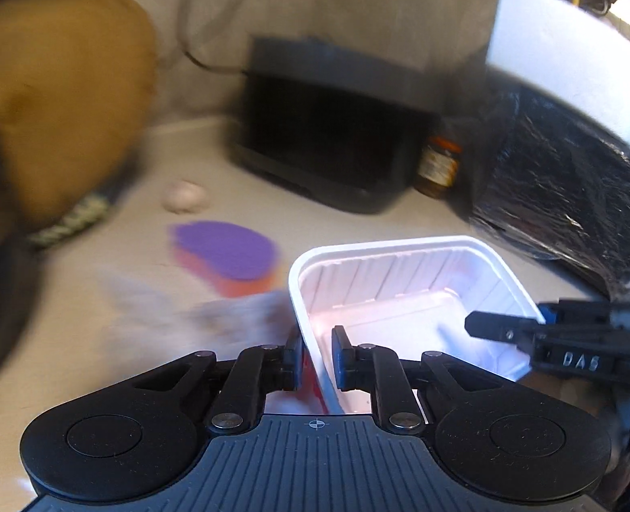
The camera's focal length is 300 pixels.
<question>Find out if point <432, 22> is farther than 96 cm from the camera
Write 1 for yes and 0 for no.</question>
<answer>0</answer>
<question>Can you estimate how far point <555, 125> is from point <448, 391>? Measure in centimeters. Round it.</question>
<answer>47 cm</answer>
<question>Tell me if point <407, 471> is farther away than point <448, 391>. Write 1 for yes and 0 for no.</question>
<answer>0</answer>
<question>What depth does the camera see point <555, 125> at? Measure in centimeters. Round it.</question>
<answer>31 cm</answer>
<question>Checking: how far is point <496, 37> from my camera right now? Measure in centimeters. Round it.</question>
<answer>28 cm</answer>
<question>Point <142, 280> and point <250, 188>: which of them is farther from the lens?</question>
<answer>Point <250, 188></answer>
